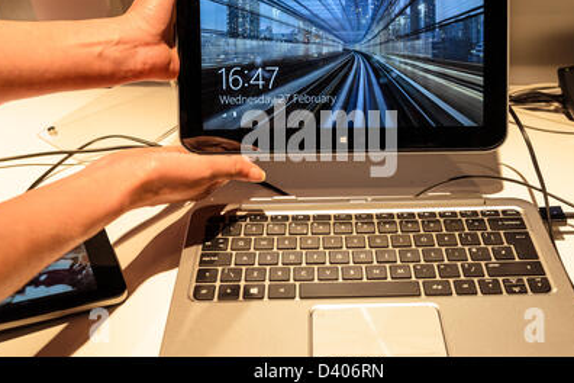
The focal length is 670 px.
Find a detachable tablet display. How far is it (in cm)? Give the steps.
Position in the image: (344, 44)
Endpoints: (179, 44), (506, 41)
Size in pixels = sqrt((506 - 179)^2 + (44 - 41)^2) = 327 px
Actual size ≈ 29.0 cm
Distance = focal length * actual size / size in pixels = 670 * 29.0 / 327 = 59.4 cm
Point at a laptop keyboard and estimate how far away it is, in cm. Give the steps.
Position in the image: (367, 256)
Endpoints: (199, 258), (535, 253)
Size in pixels = sqrt((535 - 199)^2 + (258 - 253)^2) = 336 px
Actual size ≈ 26.2 cm
Distance = focal length * actual size / size in pixels = 670 * 26.2 / 336 = 52.2 cm
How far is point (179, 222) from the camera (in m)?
0.585
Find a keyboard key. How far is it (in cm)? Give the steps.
Position in the image: (358, 289)
Endpoints: (299, 292), (419, 287)
Size in pixels = sqrt((419 - 299)^2 + (292 - 287)^2) = 120 px
Actual size ≈ 9.0 cm
Distance = focal length * actual size / size in pixels = 670 * 9.0 / 120 = 50.2 cm
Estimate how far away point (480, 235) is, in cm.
53.5
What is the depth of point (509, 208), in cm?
56.0
